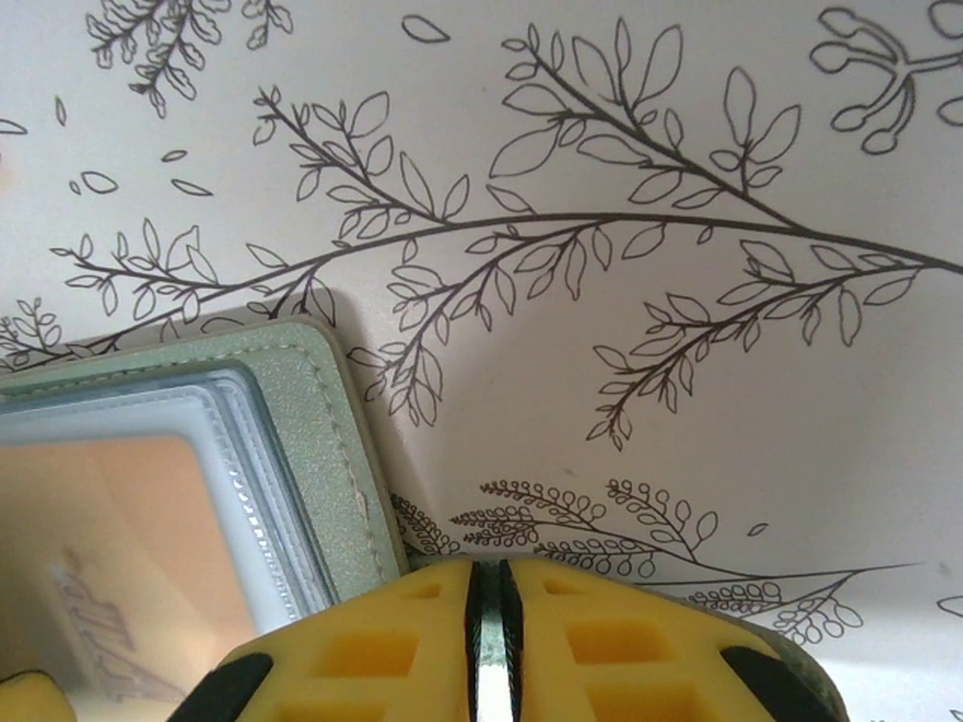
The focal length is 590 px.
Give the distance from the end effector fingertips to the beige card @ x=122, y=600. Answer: 67 millimeters.
